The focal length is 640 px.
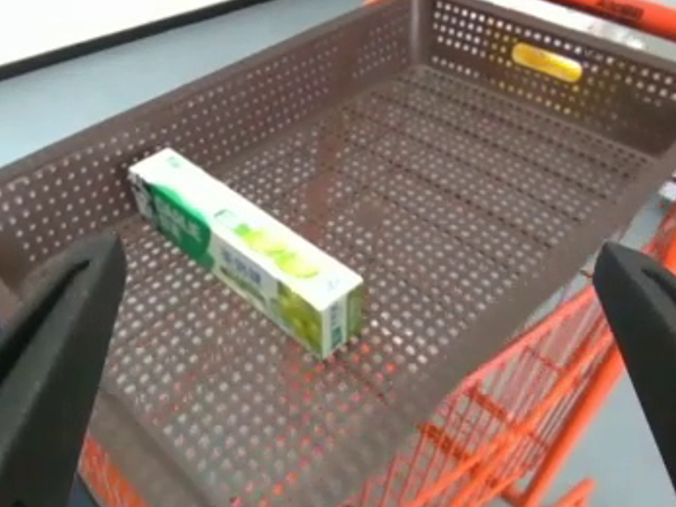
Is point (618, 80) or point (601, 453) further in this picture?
point (601, 453)

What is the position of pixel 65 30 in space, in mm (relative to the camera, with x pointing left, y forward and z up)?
(941, 2183, 769)

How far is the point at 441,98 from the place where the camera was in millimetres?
634

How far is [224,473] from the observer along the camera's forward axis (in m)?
0.36

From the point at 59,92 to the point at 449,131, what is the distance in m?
1.84

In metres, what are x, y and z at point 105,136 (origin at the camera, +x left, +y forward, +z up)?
(0.177, 0.483, 0.089)

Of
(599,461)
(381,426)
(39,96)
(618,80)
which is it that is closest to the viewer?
(381,426)

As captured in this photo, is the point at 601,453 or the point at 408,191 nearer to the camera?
the point at 408,191

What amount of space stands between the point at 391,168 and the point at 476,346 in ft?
0.81

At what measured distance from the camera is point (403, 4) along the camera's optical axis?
676 millimetres

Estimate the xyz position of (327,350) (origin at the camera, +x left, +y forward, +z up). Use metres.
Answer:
(0.007, 0.414, -0.064)

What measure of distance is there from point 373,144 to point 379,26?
15.6 cm

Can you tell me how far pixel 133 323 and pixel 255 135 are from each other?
0.22m

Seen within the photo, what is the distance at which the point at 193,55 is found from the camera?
87.75 inches

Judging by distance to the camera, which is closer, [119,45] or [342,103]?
[342,103]

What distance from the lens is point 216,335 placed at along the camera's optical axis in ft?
1.41

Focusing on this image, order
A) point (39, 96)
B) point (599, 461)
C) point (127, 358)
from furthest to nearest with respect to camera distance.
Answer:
point (39, 96)
point (599, 461)
point (127, 358)

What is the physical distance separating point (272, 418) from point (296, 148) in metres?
0.27

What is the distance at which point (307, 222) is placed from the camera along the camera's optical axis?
50.6 cm

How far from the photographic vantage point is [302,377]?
0.41m

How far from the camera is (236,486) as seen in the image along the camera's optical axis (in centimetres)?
35.8

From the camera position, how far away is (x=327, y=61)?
622 mm

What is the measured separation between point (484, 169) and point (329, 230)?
6.01 inches
